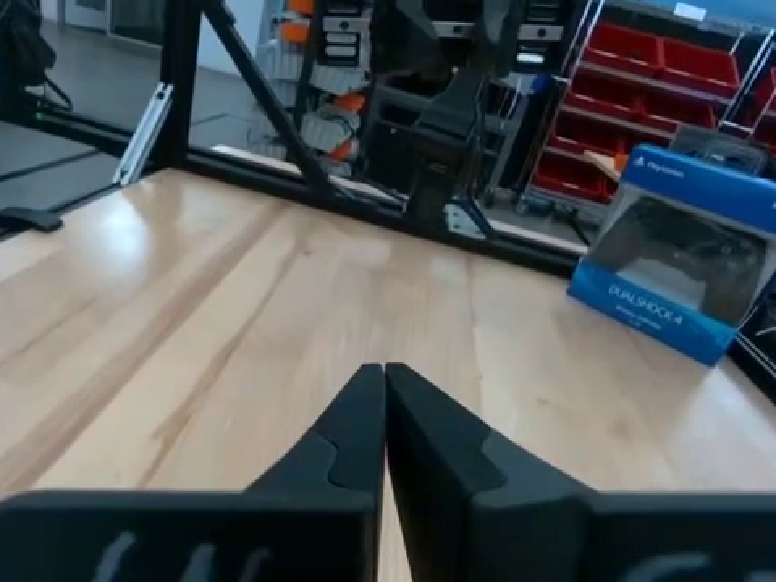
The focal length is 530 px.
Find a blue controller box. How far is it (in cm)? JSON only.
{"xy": [707, 225], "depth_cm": 51.4}
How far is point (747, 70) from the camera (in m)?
3.404
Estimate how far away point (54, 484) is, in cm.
25.0
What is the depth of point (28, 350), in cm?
32.7
